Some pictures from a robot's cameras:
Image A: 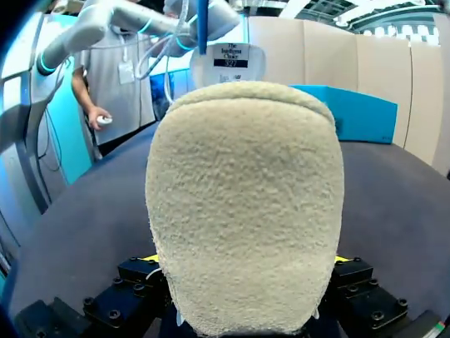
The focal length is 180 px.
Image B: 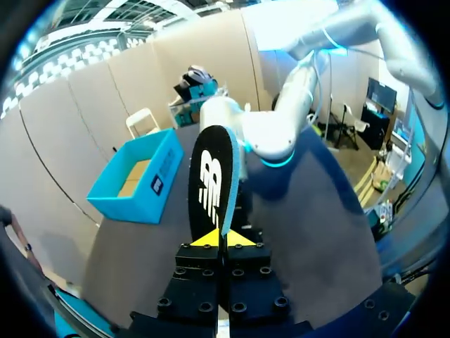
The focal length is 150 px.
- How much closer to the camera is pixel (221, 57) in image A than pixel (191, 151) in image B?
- 53.1 centimeters
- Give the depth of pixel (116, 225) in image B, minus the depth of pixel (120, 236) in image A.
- 27.8 centimeters
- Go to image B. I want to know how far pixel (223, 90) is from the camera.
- approx. 179.9 centimeters
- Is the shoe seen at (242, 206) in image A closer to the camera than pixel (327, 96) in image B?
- yes
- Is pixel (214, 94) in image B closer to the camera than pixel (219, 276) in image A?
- no
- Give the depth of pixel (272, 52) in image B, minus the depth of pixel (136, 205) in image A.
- 112.6 centimeters
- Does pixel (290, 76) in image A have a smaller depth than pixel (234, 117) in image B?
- no
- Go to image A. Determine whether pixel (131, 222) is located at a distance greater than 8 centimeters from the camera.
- yes
